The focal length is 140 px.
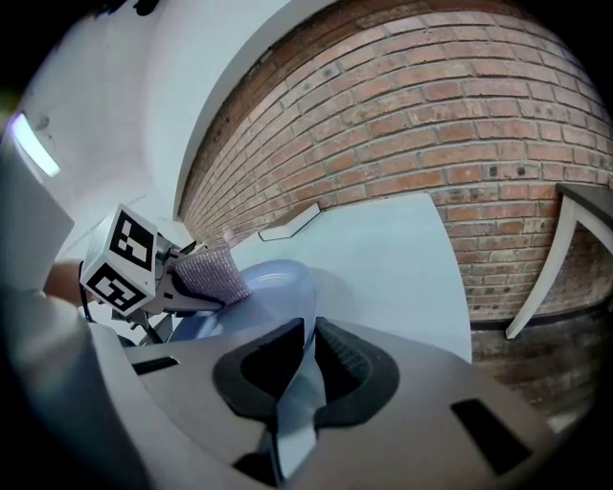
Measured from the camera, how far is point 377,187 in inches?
17.35

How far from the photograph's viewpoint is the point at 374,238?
0.259 m

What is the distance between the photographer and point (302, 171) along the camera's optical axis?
555mm

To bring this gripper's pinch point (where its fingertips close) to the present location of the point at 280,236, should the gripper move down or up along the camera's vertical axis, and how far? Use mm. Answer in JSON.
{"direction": "up", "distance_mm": 81}

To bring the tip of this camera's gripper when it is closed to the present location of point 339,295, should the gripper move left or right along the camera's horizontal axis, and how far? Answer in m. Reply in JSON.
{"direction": "right", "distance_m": 0.045}

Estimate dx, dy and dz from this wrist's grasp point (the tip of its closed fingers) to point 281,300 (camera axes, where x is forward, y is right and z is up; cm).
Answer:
(8.5, -3.4, -2.5)

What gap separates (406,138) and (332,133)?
236 millimetres

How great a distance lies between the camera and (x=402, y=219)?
0.277m

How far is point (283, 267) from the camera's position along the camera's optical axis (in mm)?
227

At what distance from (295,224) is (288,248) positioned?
122 millimetres

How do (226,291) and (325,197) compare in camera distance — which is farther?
(325,197)

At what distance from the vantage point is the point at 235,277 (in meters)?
0.199

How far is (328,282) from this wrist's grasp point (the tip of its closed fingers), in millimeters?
107

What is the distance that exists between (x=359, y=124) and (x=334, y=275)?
1.506 feet

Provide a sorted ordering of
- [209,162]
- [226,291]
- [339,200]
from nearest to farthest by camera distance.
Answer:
[226,291] < [339,200] < [209,162]

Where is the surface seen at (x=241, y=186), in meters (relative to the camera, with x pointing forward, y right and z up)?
(0.794, -0.415, 0.359)

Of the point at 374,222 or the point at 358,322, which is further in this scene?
the point at 374,222

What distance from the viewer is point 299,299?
0.175 metres

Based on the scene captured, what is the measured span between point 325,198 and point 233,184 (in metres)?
0.648

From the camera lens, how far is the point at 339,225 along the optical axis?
1.270ft

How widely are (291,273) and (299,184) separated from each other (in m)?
0.486

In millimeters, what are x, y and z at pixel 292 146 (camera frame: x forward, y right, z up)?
(512, -71, 394)

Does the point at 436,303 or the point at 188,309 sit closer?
the point at 436,303

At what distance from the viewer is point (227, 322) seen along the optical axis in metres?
0.193

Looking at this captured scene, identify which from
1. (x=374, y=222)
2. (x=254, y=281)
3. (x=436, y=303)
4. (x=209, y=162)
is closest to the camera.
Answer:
(x=436, y=303)

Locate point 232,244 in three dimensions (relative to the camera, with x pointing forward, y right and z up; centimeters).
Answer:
(96.8, -56.2, 0.5)

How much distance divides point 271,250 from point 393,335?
1.233 feet
